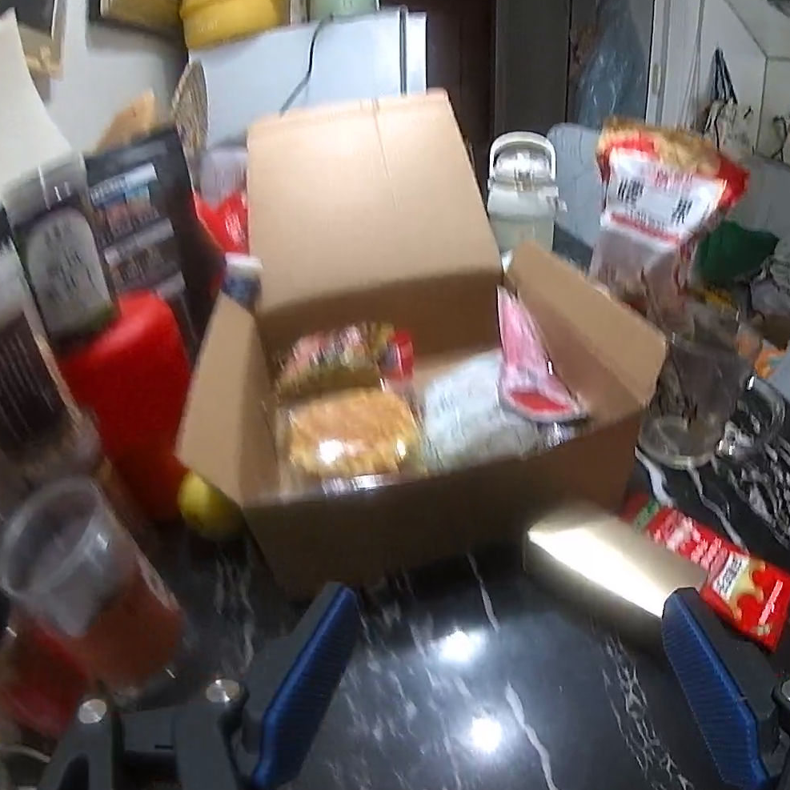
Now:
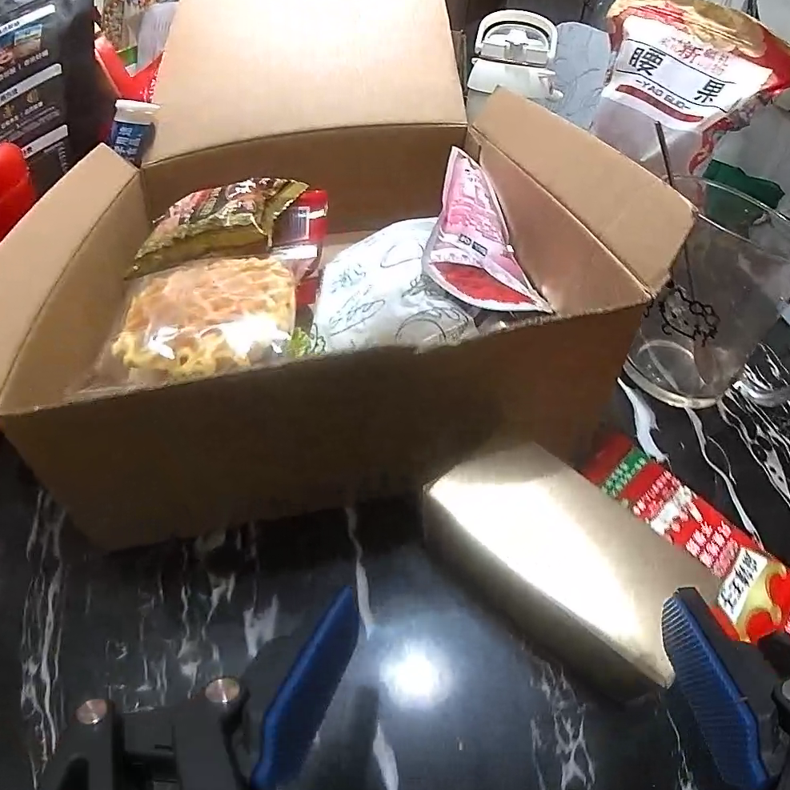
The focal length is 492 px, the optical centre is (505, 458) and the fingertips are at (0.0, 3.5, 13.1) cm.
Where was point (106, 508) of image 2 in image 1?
[307, 568]
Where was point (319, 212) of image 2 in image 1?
[406, 346]
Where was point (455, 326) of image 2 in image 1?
[526, 434]
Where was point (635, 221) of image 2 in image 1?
[631, 352]
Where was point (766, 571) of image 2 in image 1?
[749, 567]
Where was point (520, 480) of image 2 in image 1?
[579, 526]
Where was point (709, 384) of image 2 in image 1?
[703, 445]
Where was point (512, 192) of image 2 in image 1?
[546, 324]
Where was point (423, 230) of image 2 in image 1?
[492, 365]
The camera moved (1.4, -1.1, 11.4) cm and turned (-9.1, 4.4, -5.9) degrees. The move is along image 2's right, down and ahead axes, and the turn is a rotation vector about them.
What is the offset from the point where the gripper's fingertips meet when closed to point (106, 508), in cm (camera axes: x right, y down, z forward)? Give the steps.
Same point in image 1: (307, 568)
Lens distortion: too large to triangulate
Depth by eye: about 13.8 cm
Right of the camera: about -14.9 cm
Down from the camera: about 1.9 cm
From the fingertips = (right, down, depth) - fingertips = (-14.9, 1.9, 13.8) - (0.0, 3.5, 13.1) = (-14.9, -1.6, 0.7) cm
Between the fingers? no
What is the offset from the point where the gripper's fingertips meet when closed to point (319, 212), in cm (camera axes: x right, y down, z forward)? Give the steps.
Same point in image 1: (406, 346)
Lens distortion: too large to triangulate
Depth by eye: about 26.2 cm
Right of the camera: about -11.5 cm
Down from the camera: about -15.3 cm
From the fingertips = (right, down, depth) - fingertips = (-11.5, -15.3, 26.2) - (0.0, 3.5, 13.1) = (-11.5, -18.8, 13.1) cm
Between the fingers? no
